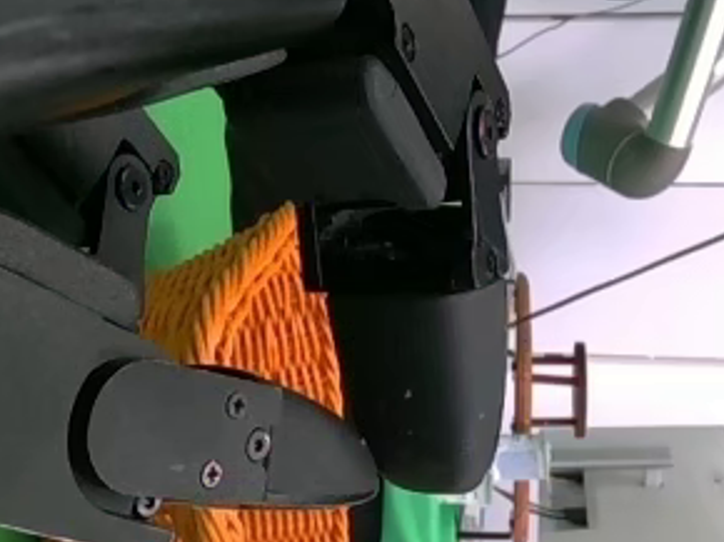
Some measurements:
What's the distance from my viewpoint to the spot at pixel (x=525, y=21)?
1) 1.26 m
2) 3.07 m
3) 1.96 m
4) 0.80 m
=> 3) 1.96 m
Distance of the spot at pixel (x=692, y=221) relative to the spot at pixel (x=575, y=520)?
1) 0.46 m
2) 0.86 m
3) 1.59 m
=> 2) 0.86 m
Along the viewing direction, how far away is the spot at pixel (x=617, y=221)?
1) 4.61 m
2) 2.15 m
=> 2) 2.15 m
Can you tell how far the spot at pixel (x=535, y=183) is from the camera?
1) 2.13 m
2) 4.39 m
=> 1) 2.13 m
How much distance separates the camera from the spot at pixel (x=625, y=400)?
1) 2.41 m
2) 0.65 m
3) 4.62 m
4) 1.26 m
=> 1) 2.41 m
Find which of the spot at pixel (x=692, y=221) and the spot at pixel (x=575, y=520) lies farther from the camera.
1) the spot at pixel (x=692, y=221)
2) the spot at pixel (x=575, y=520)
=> 1) the spot at pixel (x=692, y=221)
